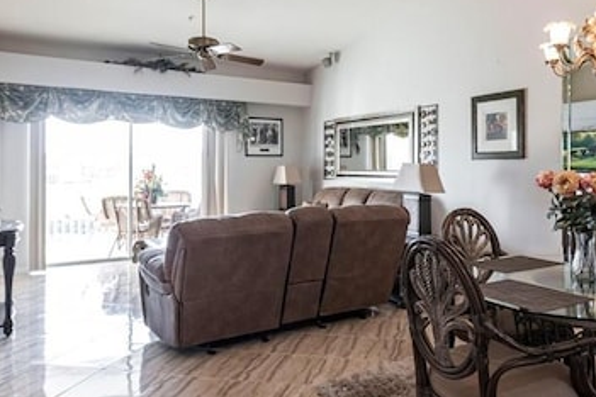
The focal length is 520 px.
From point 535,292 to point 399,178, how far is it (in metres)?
3.46

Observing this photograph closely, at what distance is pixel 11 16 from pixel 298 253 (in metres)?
4.34

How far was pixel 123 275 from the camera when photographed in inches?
257

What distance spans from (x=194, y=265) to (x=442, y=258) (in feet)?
6.45

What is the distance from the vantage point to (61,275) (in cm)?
660

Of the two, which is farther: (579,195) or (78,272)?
(78,272)

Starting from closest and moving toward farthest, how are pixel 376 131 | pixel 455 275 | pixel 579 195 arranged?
pixel 455 275 → pixel 579 195 → pixel 376 131

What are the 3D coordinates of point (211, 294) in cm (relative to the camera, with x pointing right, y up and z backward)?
(-53, -62, -351)

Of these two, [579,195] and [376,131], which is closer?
[579,195]

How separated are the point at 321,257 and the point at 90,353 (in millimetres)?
1673

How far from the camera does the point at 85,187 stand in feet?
24.0

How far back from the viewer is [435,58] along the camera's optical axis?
5410mm

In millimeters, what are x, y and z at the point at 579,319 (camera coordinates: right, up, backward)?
(1008, -436, -1730)

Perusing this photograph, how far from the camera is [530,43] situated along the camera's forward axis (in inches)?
168

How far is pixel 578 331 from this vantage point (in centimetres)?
280

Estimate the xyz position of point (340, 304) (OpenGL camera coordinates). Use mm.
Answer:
(355, -833, -4104)

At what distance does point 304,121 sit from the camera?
8317mm

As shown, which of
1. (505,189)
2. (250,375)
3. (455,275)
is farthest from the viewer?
(505,189)

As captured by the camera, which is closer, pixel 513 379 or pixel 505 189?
pixel 513 379

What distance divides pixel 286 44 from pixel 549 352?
5883 mm

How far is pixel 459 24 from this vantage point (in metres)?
5.03

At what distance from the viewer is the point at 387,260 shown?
417 cm

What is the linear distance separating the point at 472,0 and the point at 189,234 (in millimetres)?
3588
